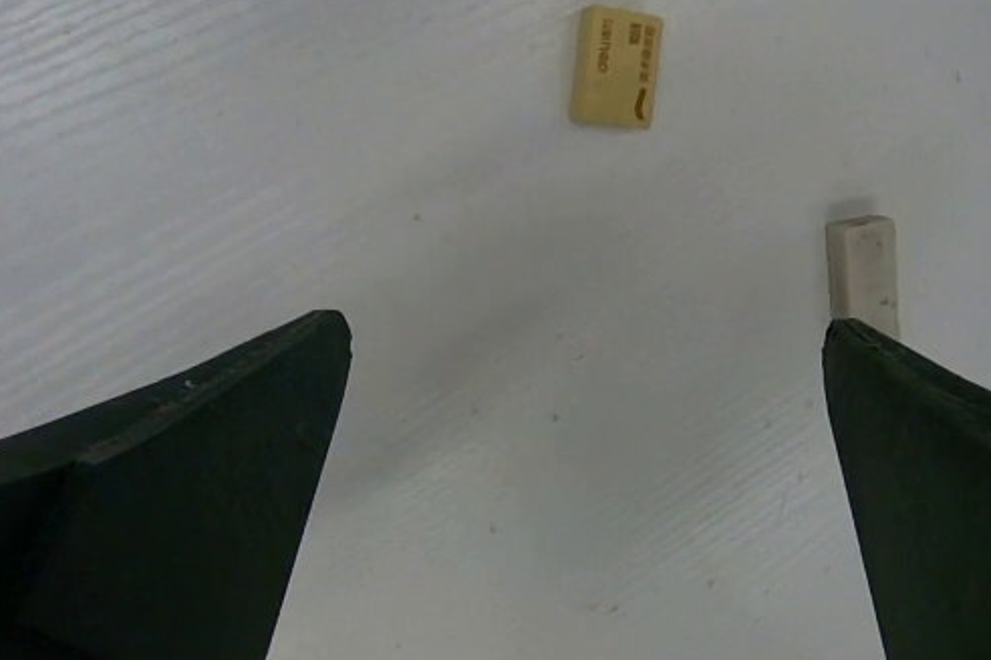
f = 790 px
can u tell if the beige eraser at pixel [863, 244] is left or right of gripper
right
I want to know the distance between the gripper fingertips and the yellowish eraser at pixel [615, 77]. Measure in m.
0.096
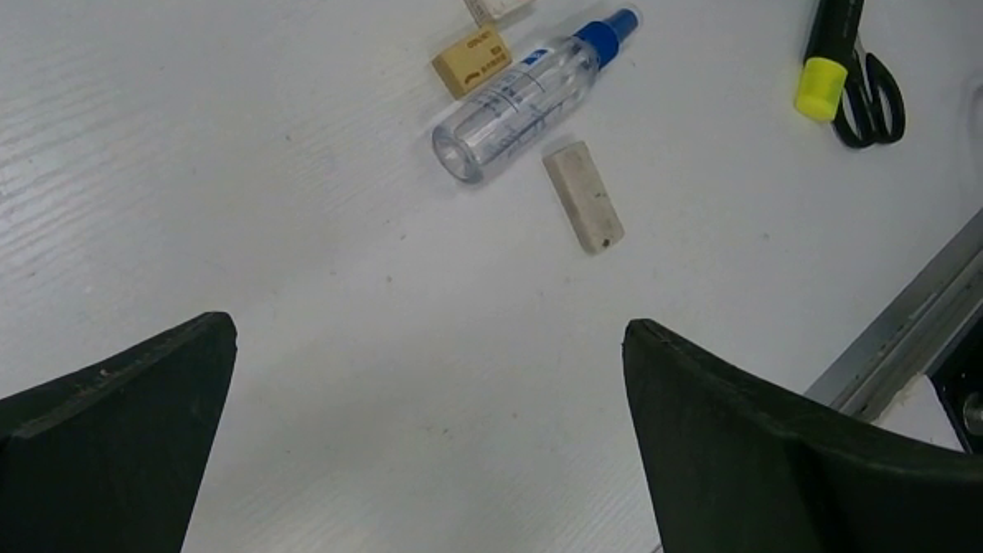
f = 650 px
can u tell if the blue cap is left or right of gripper
right
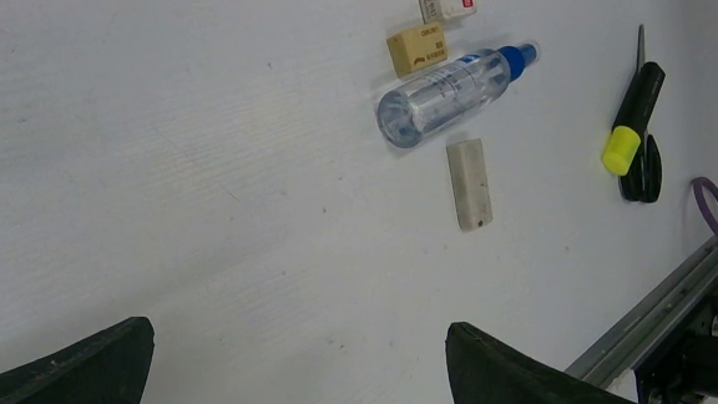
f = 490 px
can u tell if the beige eraser at pixel [416, 48] is left or right of gripper
right
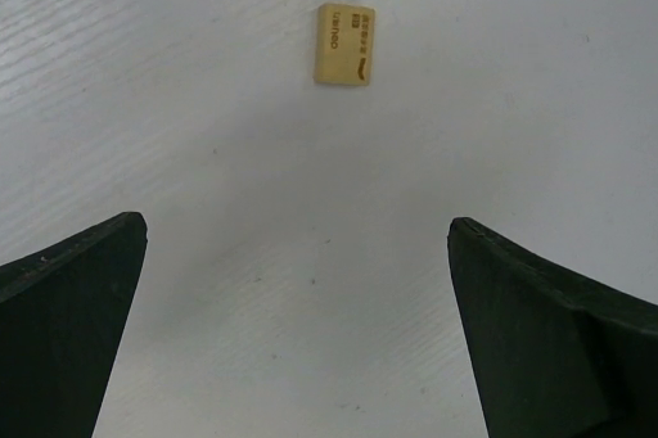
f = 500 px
can u tell if the yellowish eraser is left or right of gripper
right
